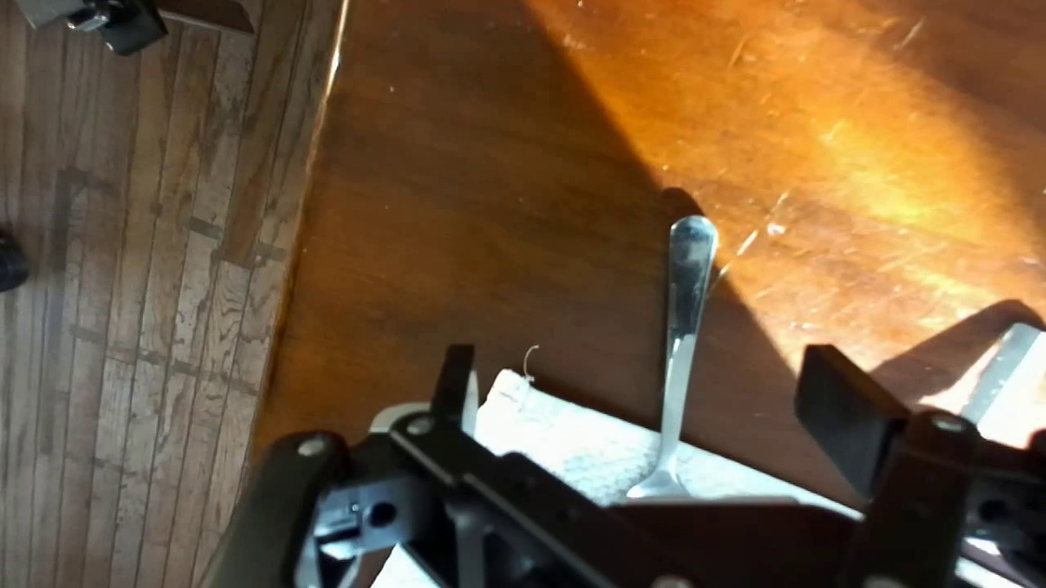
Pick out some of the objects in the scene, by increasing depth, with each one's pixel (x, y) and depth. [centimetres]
silver metal spoon: [693, 240]; 18.1 cm
white cloth: [601, 456]; 20.5 cm
black plastic object: [14, 265]; 104.8 cm

